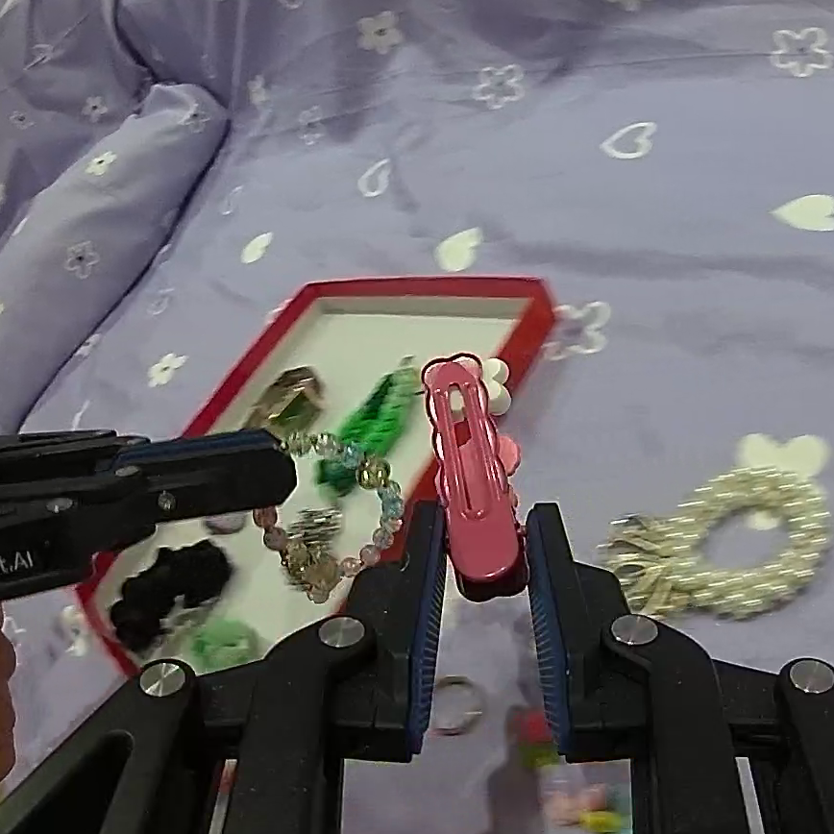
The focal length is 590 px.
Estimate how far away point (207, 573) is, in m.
0.277
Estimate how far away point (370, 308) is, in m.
0.413
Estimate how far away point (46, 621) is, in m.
0.329
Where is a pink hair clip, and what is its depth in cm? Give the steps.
Location: (485, 545)
Edges: (436, 482), (511, 472)
Apparent size = sqrt((511 - 436)**2 + (482 - 472)**2) = 76 px
Real size ~ 1.6 cm
Distance = focal length * real size / apparent size = 590 * 1.6 / 76 = 12.4 cm
